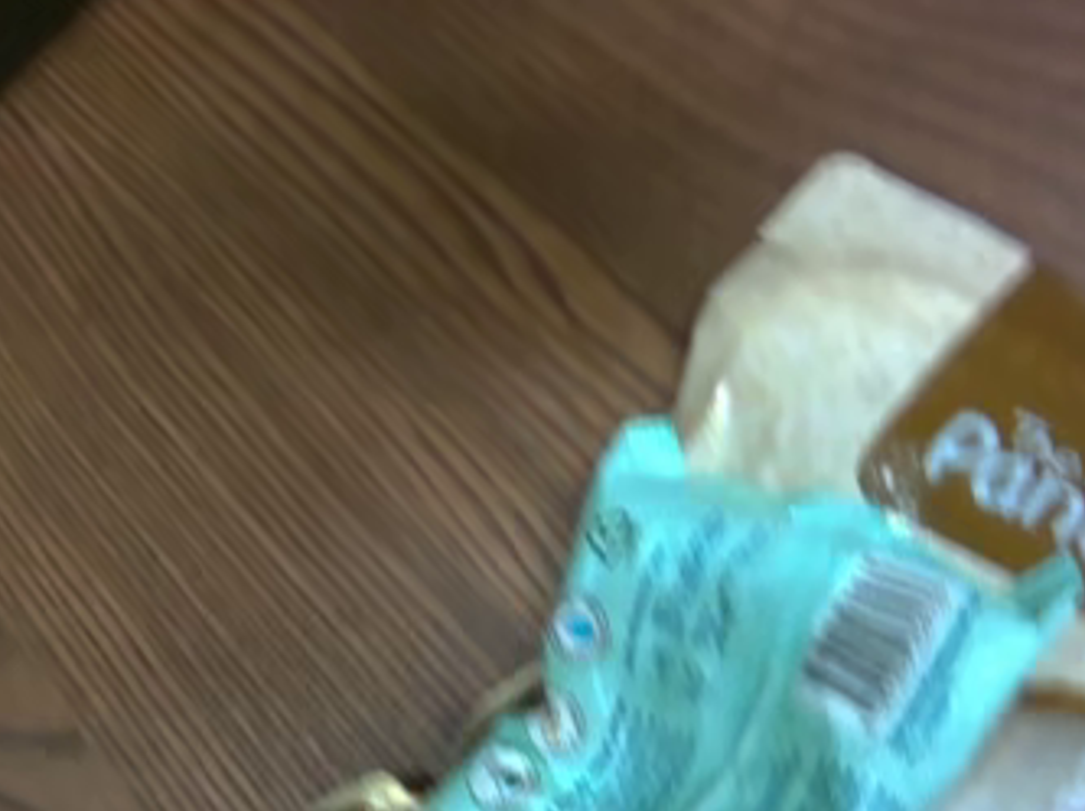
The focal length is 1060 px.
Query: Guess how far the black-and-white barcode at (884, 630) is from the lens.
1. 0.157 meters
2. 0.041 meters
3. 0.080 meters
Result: 1
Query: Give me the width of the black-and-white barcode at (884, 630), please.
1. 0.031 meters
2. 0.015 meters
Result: 2
